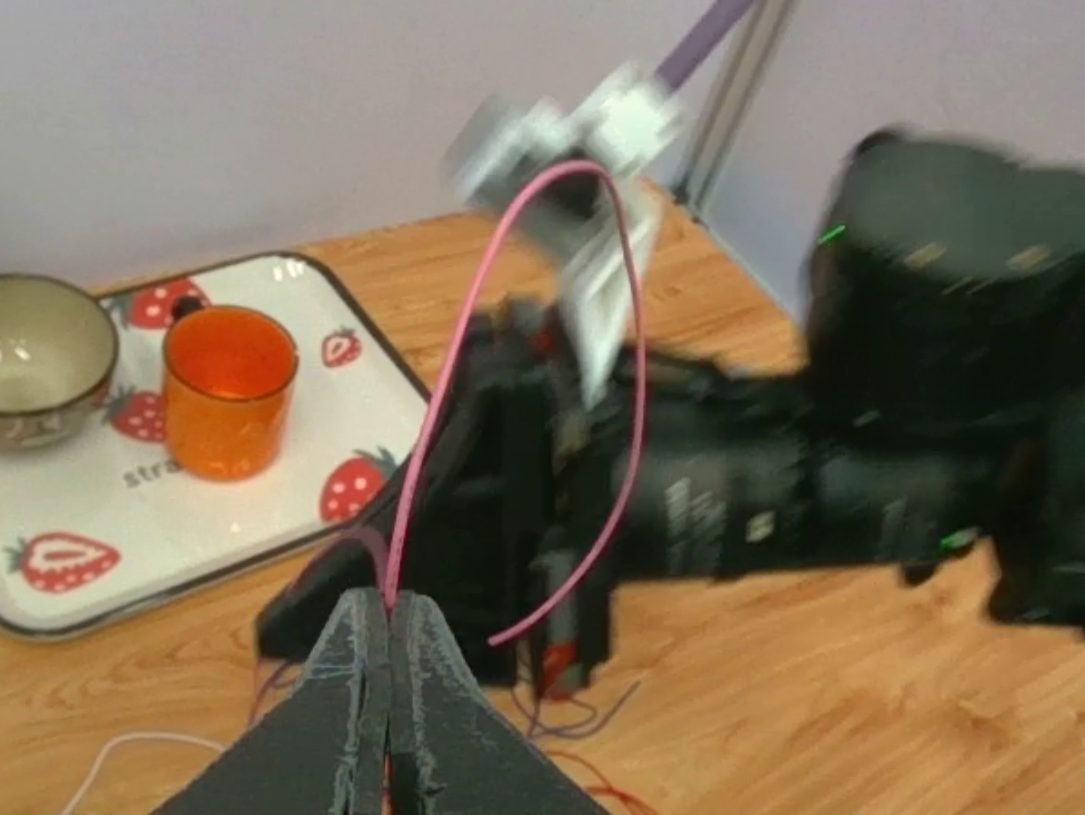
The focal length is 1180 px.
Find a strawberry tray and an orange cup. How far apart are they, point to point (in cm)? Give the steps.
Strawberry tray: pixel (84, 526), depth ≈ 76.0 cm
Orange cup: pixel (229, 353), depth ≈ 79.3 cm
Gap in the image plane ≈ 14.5 cm
Depth gap = 79.3 - 76.0 = 3.3 cm
Distance = √(gap in the image plane² + depth gap²) = √(14.5² + 3.3²) = 14.9 cm
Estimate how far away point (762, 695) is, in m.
0.776
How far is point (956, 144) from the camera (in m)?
0.278
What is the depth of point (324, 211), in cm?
97.7
